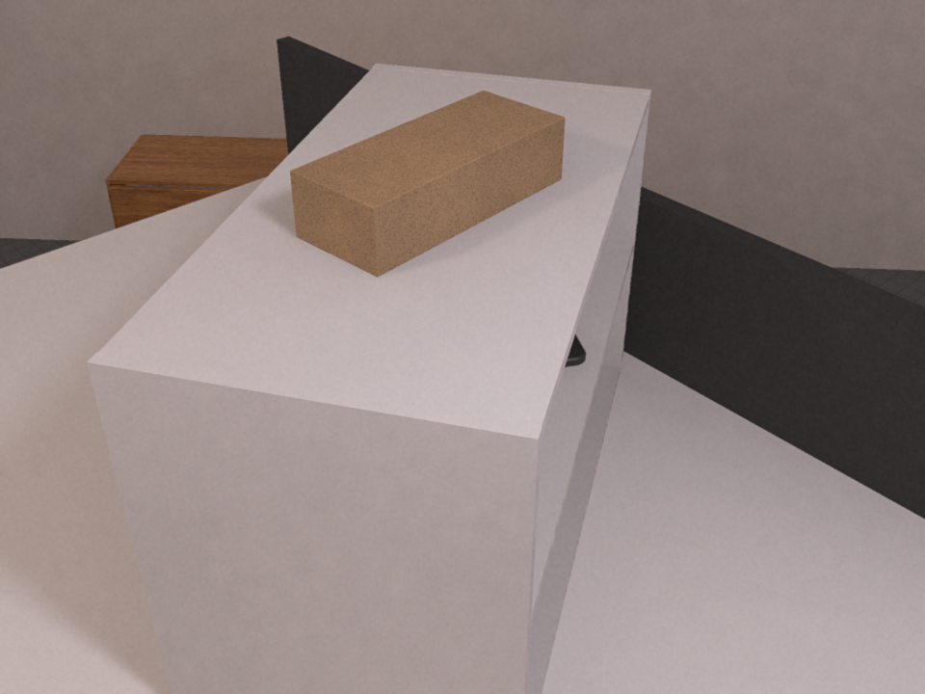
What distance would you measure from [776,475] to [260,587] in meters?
0.508

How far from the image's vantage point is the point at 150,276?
1.231 metres

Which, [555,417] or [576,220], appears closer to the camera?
[576,220]

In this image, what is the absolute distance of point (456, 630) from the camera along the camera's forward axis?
2.028ft

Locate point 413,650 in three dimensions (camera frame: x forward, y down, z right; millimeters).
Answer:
(639, 185, -30)

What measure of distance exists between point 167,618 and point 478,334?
29.0 cm

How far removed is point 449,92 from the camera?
0.904 metres

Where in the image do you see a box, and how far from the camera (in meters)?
(426, 180), 0.650 meters

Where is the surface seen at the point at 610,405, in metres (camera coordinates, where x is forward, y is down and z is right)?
(1.013, 0.056, 0.143)

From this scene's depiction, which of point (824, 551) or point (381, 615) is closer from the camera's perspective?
point (381, 615)

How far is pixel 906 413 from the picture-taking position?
0.872 metres

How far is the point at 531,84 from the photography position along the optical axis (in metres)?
0.919

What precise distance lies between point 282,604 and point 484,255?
9.94 inches

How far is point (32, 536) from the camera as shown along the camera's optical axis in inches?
34.70

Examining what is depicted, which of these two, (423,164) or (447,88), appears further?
(447,88)

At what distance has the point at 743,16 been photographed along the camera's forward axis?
7.910ft

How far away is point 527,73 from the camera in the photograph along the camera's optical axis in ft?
8.277

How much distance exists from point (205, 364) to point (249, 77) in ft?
7.053
